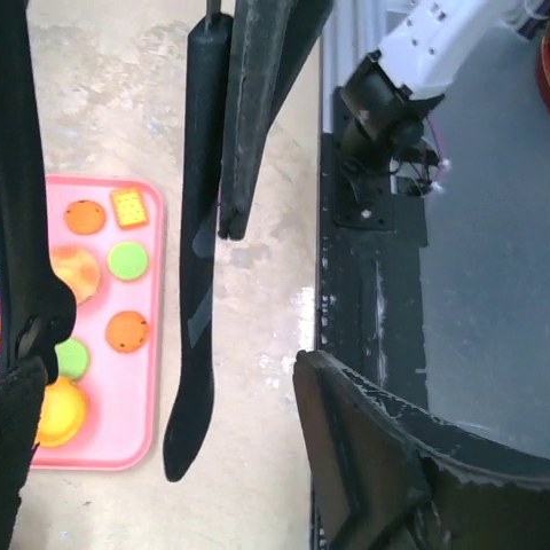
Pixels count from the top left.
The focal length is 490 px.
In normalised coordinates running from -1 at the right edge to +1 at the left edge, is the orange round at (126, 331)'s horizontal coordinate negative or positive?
positive

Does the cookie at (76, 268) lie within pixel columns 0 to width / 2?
yes

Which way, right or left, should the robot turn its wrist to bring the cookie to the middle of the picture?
left

